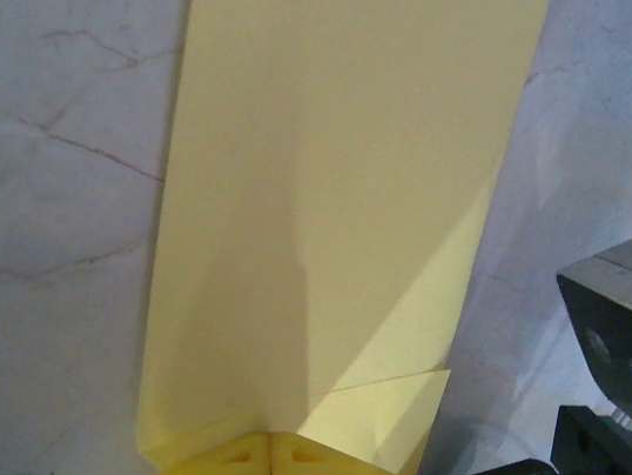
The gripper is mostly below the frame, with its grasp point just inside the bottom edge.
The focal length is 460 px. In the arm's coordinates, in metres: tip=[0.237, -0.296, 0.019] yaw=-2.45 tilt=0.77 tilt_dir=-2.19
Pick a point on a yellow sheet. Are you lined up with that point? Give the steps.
Yellow sheet: pixel (344, 212)
Where the gripper would land if lowered vertically: (262, 453)
Offset right in the image ~ 0.020 m
Offset up in the image ~ 0.047 m
Image right, in the arm's axes = (cos(yaw), sin(yaw)) = (cos(-2.45), sin(-2.45)) = (-0.770, -0.638)
Image up, in the arm's axes = (-sin(yaw), cos(yaw)) = (0.638, -0.770)
Move = offset right * image right + offset up * image up = 0.020 * (-0.770, -0.638) + 0.047 * (0.638, -0.770) = (0.015, -0.049) m
Target = tip + move = (0.237, -0.296) + (0.015, -0.049) = (0.252, -0.345) m
Distance to move = sqrt(0.015**2 + (-0.049)**2) = 0.051 m
Lined up (within 0.02 m)? 0.051 >= 0.02, so no
